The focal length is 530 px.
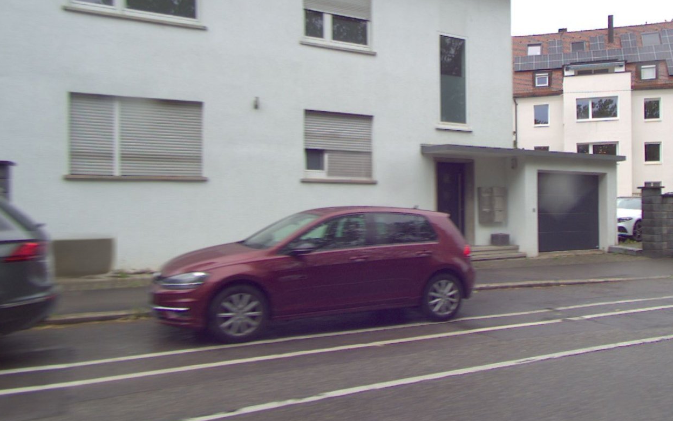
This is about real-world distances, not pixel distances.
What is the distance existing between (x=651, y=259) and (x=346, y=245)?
10141 millimetres

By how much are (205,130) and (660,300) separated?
897 centimetres

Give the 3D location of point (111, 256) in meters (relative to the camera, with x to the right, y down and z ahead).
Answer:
(-4.23, 0.85, 10.74)

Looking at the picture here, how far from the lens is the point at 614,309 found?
7.16m

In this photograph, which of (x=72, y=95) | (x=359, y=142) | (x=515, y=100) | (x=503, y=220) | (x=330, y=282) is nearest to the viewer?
(x=330, y=282)

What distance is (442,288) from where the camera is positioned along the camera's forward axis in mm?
6922

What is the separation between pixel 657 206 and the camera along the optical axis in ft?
45.1

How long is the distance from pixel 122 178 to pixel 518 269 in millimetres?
8109

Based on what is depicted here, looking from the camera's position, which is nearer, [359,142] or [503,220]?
[359,142]

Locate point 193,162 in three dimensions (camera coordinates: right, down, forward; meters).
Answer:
(-2.90, -0.94, 11.33)

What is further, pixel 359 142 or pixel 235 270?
pixel 359 142

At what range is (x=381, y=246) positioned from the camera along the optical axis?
660cm

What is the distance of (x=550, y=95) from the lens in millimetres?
38188

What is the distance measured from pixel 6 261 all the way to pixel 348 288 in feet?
11.0

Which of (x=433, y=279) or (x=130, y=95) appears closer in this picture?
(x=433, y=279)

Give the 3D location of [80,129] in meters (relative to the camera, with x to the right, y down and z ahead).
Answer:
(-4.76, -1.46, 10.60)

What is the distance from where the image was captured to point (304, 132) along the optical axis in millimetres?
12195

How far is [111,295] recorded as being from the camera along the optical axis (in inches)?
425

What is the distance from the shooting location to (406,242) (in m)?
6.75

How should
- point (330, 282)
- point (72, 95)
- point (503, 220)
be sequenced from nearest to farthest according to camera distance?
point (330, 282), point (72, 95), point (503, 220)

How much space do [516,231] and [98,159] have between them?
999 centimetres

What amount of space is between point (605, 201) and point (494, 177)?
3.69m

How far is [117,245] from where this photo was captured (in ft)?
35.3
